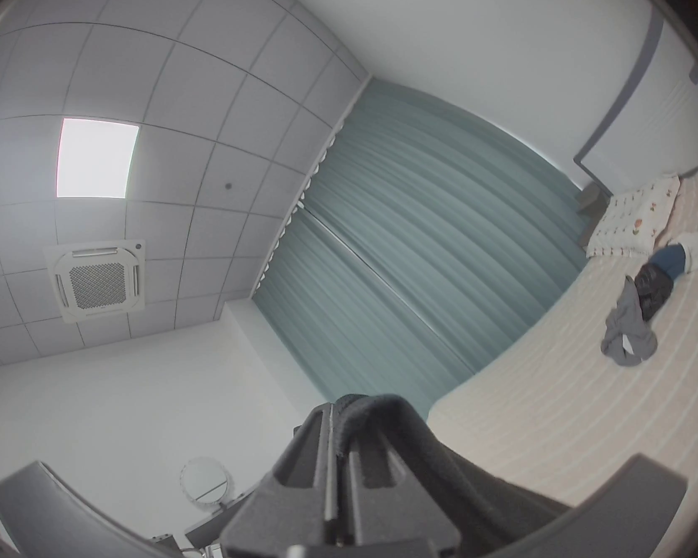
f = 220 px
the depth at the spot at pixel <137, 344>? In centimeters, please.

187

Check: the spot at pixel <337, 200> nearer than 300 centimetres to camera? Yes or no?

yes

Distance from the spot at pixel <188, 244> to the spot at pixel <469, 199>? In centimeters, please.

261

